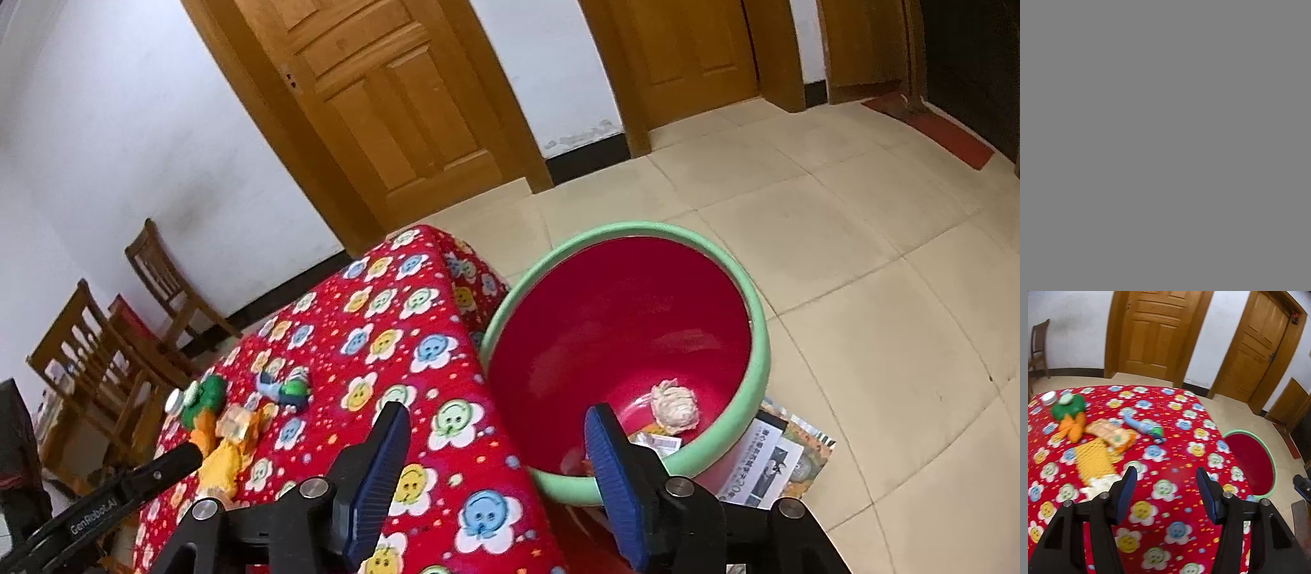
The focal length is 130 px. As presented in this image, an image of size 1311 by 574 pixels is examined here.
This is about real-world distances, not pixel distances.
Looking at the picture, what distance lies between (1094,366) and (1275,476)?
6.183 ft

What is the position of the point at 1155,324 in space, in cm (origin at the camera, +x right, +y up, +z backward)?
(-15.7, 124.4, -115.5)

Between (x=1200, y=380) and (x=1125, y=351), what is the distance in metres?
1.011

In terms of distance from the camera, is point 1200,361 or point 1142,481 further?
point 1200,361

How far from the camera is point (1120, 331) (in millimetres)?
1187

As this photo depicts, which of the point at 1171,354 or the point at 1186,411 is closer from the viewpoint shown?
the point at 1186,411

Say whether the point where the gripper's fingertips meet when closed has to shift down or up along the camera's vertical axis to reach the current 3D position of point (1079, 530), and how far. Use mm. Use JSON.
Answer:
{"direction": "down", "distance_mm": 20}

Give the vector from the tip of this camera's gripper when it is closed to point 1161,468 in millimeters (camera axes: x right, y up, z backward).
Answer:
(-12, -24, -93)

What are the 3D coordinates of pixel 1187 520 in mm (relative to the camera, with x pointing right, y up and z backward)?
(27, -132, -169)

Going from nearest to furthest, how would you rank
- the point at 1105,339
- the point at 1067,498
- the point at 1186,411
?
the point at 1067,498 → the point at 1186,411 → the point at 1105,339

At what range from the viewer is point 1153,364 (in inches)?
60.66

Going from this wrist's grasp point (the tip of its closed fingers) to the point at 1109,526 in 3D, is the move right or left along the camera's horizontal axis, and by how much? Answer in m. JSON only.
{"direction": "left", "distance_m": 0.029}

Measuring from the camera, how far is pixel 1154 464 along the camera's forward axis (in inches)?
8.89

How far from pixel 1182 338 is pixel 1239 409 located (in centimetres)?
124.0

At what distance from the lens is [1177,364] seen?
4.909 ft

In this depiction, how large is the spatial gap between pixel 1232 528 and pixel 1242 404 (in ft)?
7.340

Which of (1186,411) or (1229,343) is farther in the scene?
(1229,343)

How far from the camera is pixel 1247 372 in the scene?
1.570 metres

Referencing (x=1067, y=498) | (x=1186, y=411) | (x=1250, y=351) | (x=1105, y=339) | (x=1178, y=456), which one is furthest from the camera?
(x=1250, y=351)

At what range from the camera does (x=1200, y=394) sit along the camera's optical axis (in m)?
1.629

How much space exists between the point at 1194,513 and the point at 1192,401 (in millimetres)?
313

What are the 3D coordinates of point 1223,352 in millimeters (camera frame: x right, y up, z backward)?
(593, 887, -1210)

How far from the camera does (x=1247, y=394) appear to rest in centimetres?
184.3

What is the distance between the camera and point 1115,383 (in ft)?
4.625

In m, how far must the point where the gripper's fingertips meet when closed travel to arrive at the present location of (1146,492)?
0.086

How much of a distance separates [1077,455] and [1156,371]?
1649mm

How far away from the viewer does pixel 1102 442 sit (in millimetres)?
215
